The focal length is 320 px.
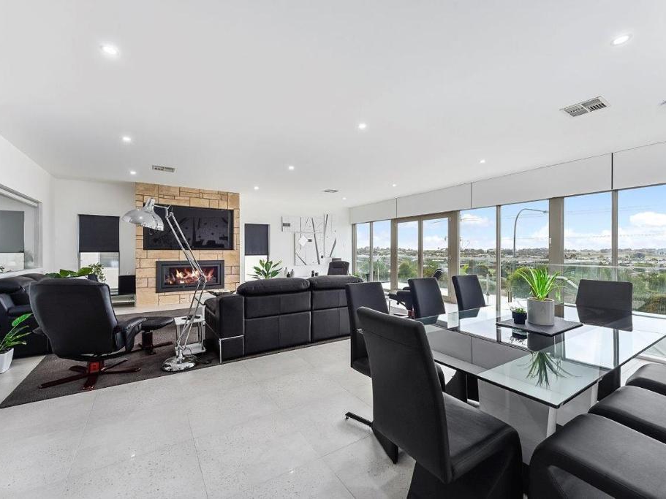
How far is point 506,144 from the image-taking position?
156 inches

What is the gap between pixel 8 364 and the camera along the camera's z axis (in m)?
3.30

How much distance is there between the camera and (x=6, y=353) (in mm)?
3249

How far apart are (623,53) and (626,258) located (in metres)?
3.42

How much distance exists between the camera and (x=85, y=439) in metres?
2.08

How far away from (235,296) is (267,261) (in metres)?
4.96

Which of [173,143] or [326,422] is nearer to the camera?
[326,422]

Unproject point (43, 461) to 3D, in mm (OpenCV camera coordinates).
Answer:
(-1656, 1215, 1868)

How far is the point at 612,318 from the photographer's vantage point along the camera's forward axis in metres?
2.55

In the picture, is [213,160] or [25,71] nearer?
[25,71]

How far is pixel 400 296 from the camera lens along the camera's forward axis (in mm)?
5435

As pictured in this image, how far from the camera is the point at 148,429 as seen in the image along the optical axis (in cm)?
218

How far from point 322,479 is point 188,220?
662 centimetres

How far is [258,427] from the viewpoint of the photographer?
2.18 meters

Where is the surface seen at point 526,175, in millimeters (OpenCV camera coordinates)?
(3317, -1262, 5340)

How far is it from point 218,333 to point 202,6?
2.82 m

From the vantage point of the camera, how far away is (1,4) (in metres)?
1.80

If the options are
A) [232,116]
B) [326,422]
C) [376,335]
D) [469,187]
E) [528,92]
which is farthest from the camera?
[469,187]

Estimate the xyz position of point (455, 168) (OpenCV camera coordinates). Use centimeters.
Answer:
(201, -133, 516)

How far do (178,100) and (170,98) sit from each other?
7 cm

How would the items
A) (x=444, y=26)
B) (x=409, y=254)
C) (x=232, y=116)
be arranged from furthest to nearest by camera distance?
(x=409, y=254)
(x=232, y=116)
(x=444, y=26)

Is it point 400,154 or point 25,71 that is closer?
point 25,71

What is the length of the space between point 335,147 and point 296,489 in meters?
3.65
